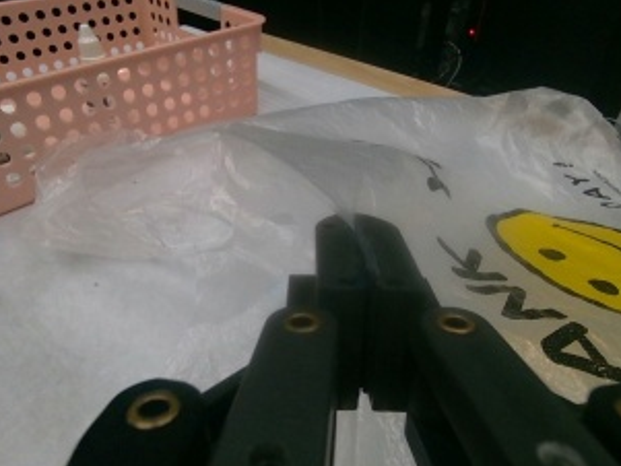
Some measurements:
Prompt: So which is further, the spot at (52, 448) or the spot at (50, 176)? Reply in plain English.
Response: The spot at (50, 176), I'd say.

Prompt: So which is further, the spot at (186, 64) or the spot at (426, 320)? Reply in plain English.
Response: The spot at (186, 64), I'd say.

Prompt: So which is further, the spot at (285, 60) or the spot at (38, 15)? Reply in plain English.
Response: The spot at (285, 60), I'd say.

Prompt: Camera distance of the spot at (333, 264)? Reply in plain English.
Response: Estimated at 8.7cm.

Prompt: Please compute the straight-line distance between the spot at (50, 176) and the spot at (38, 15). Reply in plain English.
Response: Roughly 25.3cm in a straight line.

